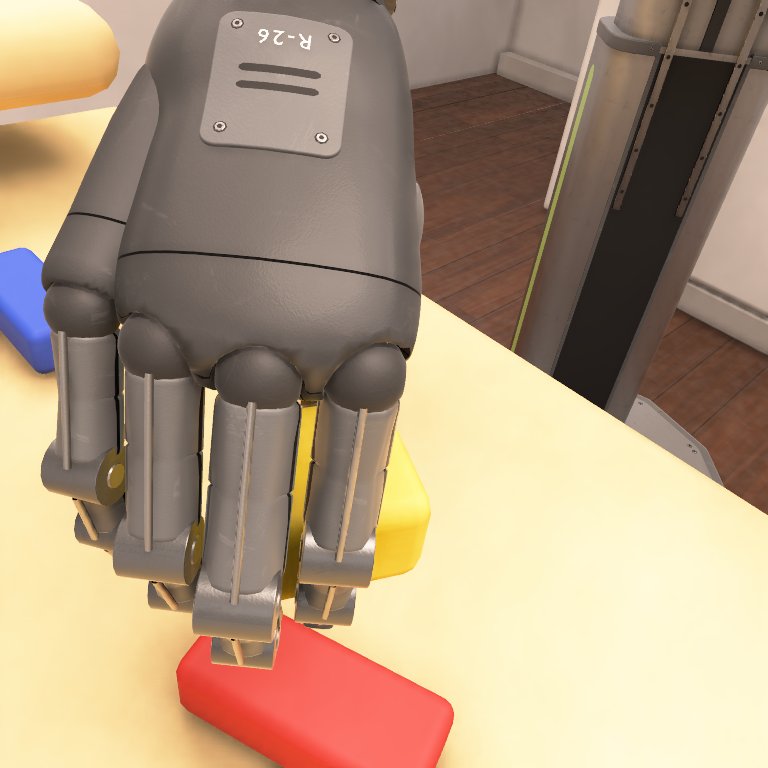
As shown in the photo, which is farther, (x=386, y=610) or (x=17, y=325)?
(x=17, y=325)

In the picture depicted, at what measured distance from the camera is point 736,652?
0.427 metres

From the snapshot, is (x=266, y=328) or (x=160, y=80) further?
(x=160, y=80)

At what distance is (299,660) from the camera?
0.349 metres

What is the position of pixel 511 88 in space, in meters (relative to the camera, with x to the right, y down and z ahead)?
(0.678, -1.572, 3.806)

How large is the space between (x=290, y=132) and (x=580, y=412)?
0.458 meters

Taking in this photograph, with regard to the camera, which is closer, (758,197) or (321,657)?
(321,657)

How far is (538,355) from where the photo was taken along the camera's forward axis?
1.203 metres

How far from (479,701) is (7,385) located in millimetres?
400

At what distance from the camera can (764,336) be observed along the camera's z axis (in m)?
2.067

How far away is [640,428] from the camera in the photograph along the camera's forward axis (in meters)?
1.369

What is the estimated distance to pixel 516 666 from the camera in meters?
0.404

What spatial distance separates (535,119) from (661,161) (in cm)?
269.2

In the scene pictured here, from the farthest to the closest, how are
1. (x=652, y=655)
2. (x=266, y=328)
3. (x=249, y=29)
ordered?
(x=652, y=655)
(x=249, y=29)
(x=266, y=328)

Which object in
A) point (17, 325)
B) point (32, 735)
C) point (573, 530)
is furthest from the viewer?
point (17, 325)

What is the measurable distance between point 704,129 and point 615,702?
81.7 centimetres

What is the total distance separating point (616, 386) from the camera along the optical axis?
1.239 metres

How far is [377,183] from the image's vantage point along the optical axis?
0.173 meters

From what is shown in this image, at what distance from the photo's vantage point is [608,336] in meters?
1.173

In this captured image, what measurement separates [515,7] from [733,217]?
7.898 ft

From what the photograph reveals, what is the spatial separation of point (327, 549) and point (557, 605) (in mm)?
295

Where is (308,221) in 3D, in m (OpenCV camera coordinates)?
(-0.017, -0.037, 0.164)

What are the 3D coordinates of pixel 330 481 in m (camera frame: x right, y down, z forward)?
(-0.013, 0.024, 0.178)
